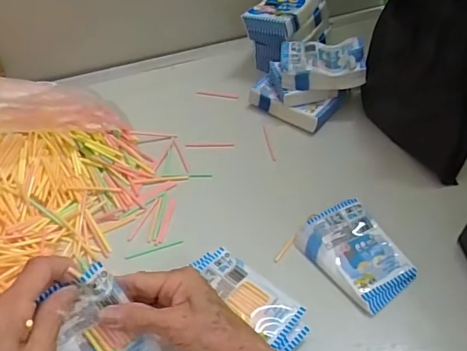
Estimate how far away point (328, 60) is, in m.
0.573
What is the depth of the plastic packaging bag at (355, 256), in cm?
47.8
